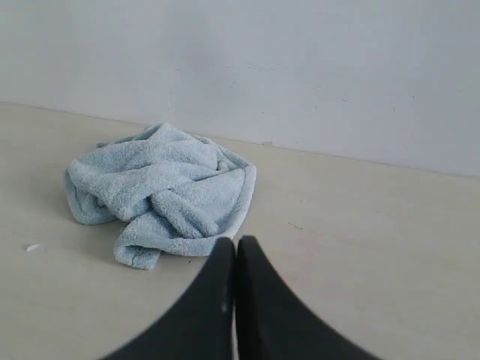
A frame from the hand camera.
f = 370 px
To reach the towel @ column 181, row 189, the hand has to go left.
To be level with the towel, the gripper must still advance 33.2 centimeters.
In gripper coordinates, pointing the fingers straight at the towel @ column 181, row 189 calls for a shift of 7.0 centimeters left and 12.3 centimeters down.
